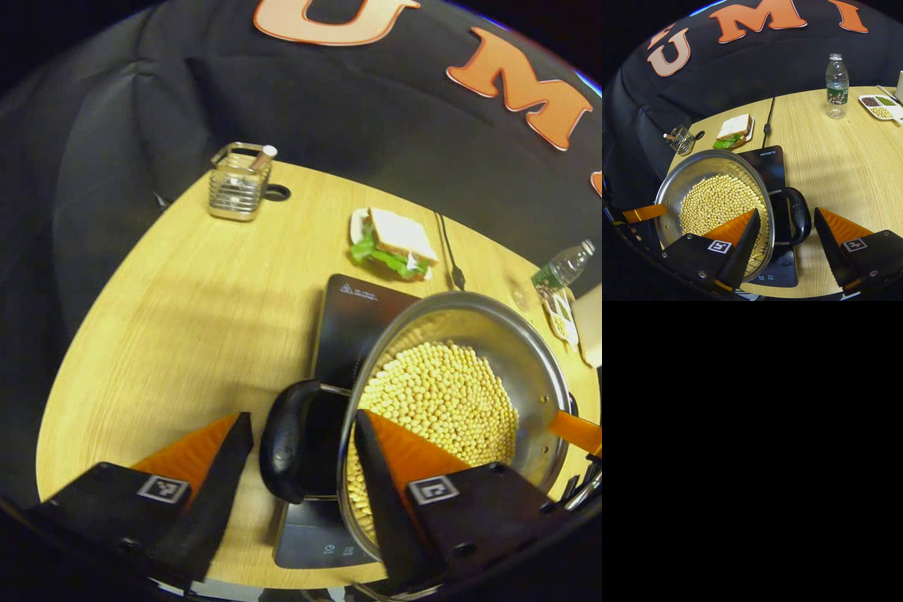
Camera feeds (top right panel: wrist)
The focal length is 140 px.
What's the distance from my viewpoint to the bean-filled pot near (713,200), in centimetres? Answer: 25.1 cm
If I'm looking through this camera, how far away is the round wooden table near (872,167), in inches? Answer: 6.6 in
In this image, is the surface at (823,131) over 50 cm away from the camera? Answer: no
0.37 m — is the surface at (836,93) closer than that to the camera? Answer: yes
